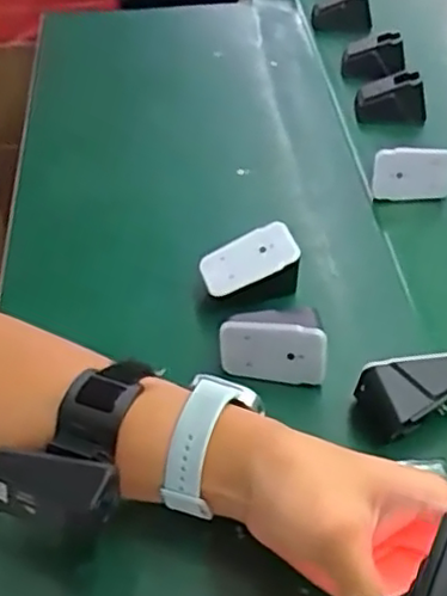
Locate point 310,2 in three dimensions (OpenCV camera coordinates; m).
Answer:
(0.110, -0.365, 0.946)

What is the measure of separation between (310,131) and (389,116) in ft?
0.281

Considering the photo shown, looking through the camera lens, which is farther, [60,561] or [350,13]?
[350,13]

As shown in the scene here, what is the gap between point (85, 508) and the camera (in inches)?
13.79

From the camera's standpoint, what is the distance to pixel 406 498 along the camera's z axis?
12.68 inches

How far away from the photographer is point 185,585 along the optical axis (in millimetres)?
417

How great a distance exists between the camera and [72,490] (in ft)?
1.188

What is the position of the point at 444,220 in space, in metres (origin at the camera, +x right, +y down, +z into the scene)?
(0.190, -0.066, 0.631)

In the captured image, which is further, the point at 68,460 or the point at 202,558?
the point at 202,558

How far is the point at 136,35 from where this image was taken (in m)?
0.863

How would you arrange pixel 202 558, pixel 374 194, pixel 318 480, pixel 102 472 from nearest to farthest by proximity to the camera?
pixel 318 480, pixel 102 472, pixel 202 558, pixel 374 194

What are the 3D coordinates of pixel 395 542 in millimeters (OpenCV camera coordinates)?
(80, 115, 336)

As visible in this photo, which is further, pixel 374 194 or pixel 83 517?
pixel 374 194

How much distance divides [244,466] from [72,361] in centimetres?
12.7

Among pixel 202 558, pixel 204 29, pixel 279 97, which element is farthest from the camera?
pixel 204 29

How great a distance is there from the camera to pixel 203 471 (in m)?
0.375

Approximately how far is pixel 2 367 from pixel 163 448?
0.367 feet

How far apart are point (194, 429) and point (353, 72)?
555 millimetres

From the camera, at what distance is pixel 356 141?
0.712m

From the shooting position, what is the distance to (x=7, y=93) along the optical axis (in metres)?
1.254

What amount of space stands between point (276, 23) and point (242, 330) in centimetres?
53.3

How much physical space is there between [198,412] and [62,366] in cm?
9.2

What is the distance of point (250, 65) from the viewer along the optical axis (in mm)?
811
